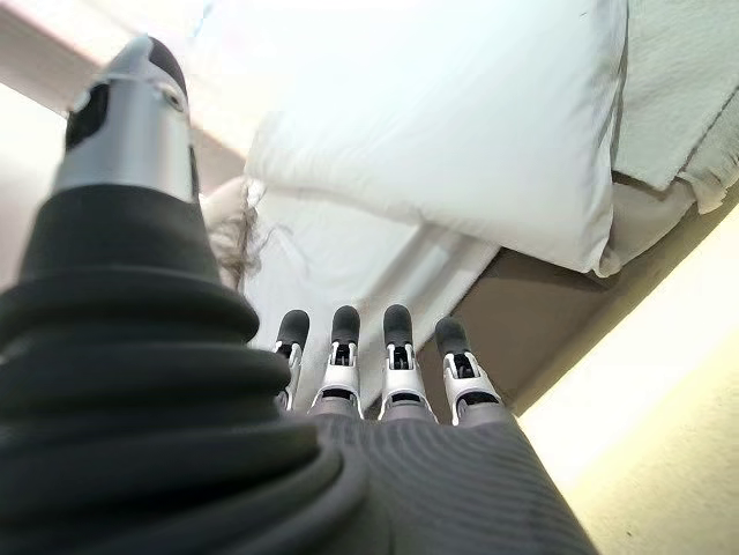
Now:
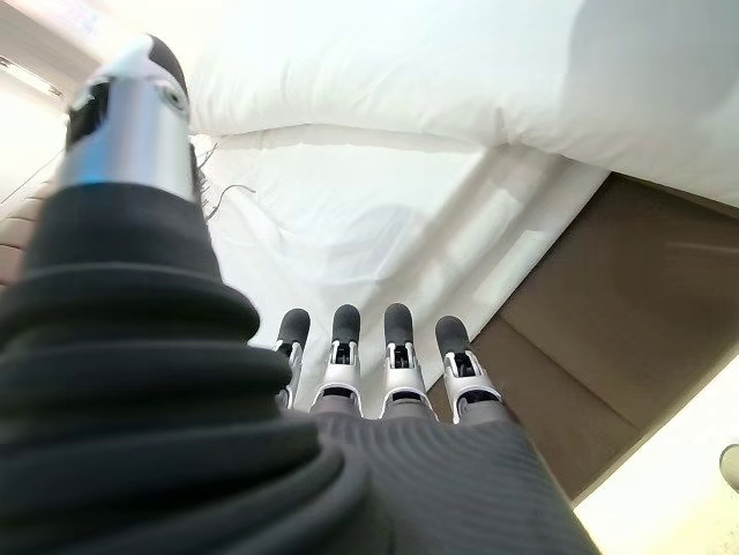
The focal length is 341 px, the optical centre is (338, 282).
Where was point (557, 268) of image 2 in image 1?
[478, 294]
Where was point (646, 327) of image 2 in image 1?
[522, 333]
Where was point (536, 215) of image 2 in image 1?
[463, 260]
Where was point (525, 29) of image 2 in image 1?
[433, 162]
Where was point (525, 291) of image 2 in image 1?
[460, 309]
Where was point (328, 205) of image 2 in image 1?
[337, 248]
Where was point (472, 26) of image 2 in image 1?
[408, 156]
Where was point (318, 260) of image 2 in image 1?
[328, 286]
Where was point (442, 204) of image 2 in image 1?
[399, 254]
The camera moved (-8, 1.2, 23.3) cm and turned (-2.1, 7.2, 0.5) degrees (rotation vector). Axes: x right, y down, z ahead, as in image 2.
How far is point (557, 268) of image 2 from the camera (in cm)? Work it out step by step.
Match in image 1: (478, 294)
Lens distortion: small
Without the rotation = (478, 294) rotated by (2.1, -7.2, -0.5) degrees = (430, 280)
Parallax in x = 430 - 557 = -127 px
Pixels from centre = 430 - 338 = 92 px
Depth = (focal length * move right - pixels from centre * move ahead) / parallax = (341 * (-8) - 92 * 23.3) / (-127) = (-2728 - 2143.6) / (-127) = -4871.6 / (-127) = 38.4 cm
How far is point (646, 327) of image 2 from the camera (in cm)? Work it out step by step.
Match in image 1: (522, 333)
Lens distortion: small
Without the rotation = (522, 333) rotated by (2.1, -7.2, -0.5) degrees = (470, 316)
Parallax in x = 470 - 646 = -176 px
Pixels from centre = 470 - 338 = 132 px
Depth = (focal length * move right - pixels from centre * move ahead) / parallax = (341 * (-8) - 132 * 23.3) / (-176) = (-2728 - 3075.6) / (-176) = -5803.6 / (-176) = 33.0 cm
